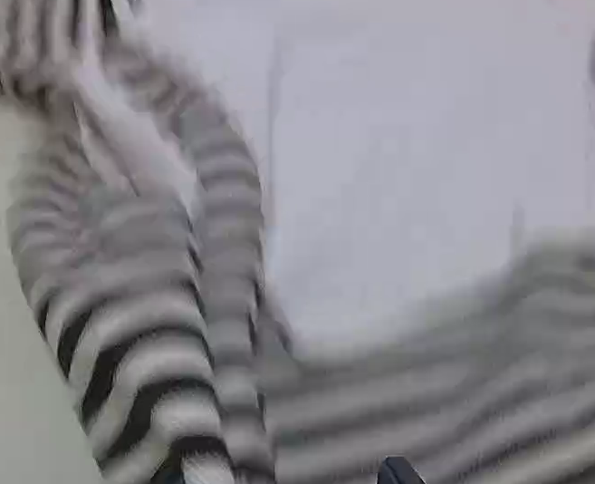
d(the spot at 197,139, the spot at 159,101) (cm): 2.7
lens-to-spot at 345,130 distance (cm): 25.0
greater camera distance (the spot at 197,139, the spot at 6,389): spot at 197,139
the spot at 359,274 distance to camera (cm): 21.3
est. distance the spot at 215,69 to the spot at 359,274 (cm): 10.8
